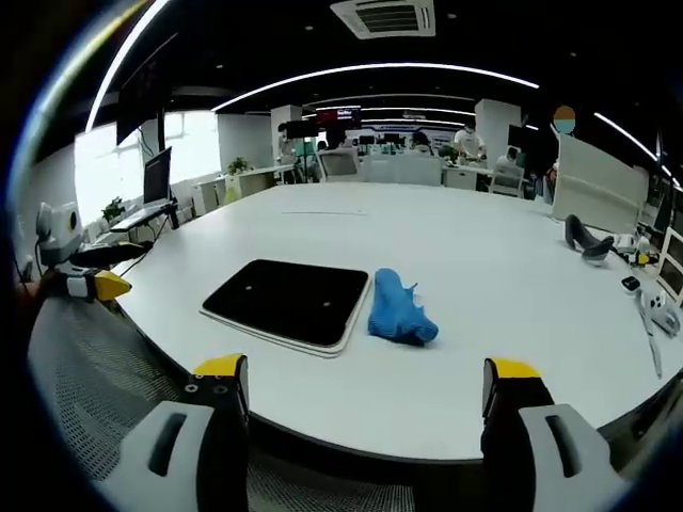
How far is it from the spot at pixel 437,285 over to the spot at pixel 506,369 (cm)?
24.1 cm
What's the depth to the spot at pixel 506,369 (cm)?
7.8 cm
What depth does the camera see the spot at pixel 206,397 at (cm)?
6.1 cm
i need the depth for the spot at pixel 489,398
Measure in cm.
7.0 cm
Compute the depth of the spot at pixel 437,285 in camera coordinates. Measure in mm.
313 mm
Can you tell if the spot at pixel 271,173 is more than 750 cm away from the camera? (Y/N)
N
